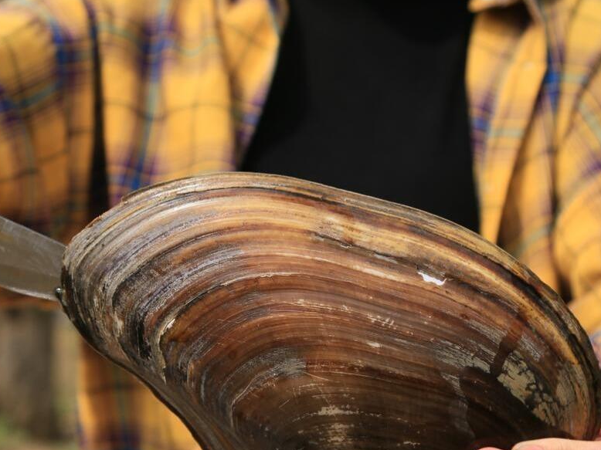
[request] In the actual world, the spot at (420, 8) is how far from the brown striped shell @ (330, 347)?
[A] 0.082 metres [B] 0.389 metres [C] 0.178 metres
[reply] [B] 0.389 metres
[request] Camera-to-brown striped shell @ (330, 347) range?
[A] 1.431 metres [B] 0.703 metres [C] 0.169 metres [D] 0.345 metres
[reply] [B] 0.703 metres
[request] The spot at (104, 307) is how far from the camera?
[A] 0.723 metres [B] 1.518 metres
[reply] [A] 0.723 metres
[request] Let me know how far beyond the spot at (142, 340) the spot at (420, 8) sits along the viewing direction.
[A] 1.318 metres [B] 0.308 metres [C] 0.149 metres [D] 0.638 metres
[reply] [B] 0.308 metres
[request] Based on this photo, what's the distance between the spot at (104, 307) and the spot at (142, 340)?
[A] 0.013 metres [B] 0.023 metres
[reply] [B] 0.023 metres
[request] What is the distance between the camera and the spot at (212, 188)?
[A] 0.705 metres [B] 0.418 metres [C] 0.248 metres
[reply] [A] 0.705 metres
